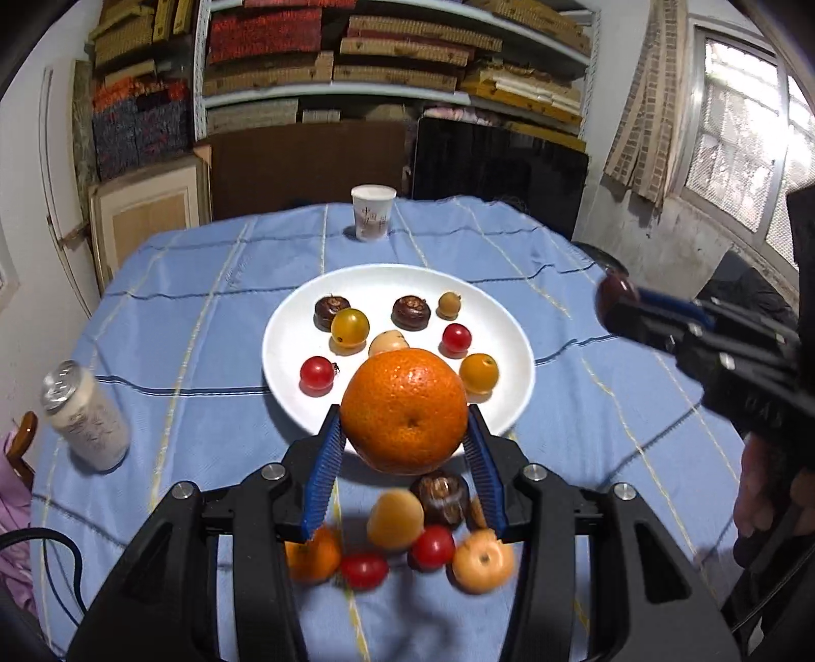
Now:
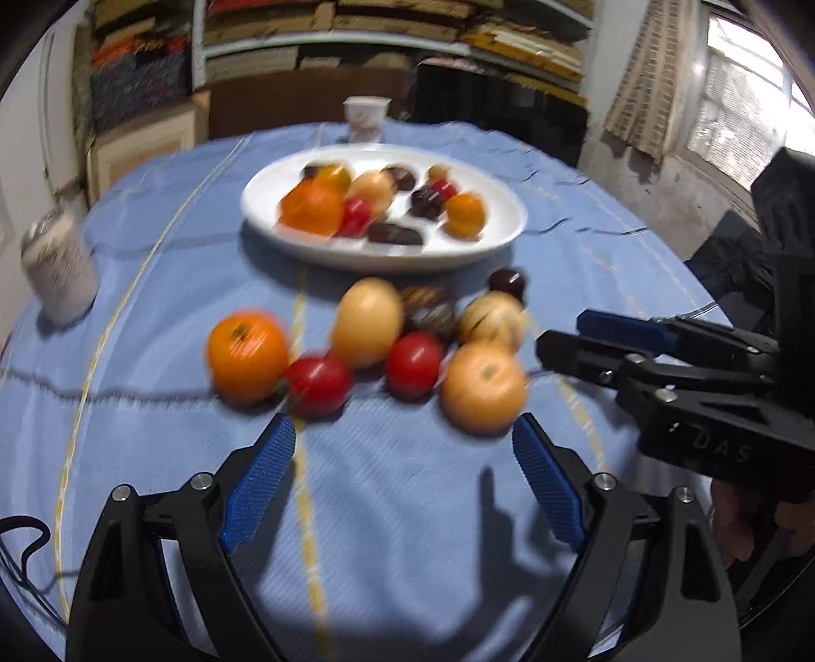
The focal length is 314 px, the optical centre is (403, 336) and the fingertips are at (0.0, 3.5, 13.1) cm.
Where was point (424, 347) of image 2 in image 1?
[440, 540]
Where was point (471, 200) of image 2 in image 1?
[484, 363]
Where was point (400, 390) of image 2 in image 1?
[422, 567]
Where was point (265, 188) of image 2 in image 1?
[281, 334]
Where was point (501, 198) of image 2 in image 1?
[512, 340]
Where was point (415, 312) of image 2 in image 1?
[433, 500]
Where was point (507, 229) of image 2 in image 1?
[517, 396]
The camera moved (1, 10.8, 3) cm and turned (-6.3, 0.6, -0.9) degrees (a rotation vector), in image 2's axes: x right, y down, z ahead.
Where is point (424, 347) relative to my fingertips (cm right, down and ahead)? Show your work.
Same point in image 1: (440, 540)
Lens distortion: too large to triangulate
Estimated depth ≈ 15.4 cm
Right of the camera = (x - centre x) * depth / focal length = (424 - 403) * 15.4 / 314 = 1.0 cm
Down from the camera = (y - centre y) * depth / focal length = (347 - 336) * 15.4 / 314 = 0.5 cm
Offset = (right, down, depth) - fingertips = (1.0, 0.5, 15.4) - (0.0, 3.5, 13.1) = (1.0, -3.0, 2.3) cm
Between the fingers? no
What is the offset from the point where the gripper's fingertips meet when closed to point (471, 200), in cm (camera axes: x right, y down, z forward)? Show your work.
Same point in image 1: (484, 363)
Lens distortion: too large to triangulate
Estimated depth ≈ 23.4 cm
Right of the camera ≈ 5.6 cm
Down from the camera ≈ -11.0 cm
Offset = (right, down, depth) - fingertips = (5.6, -11.0, 23.4) - (0.0, 3.5, 13.1) = (5.6, -14.5, 10.3) cm
Between the fingers? no
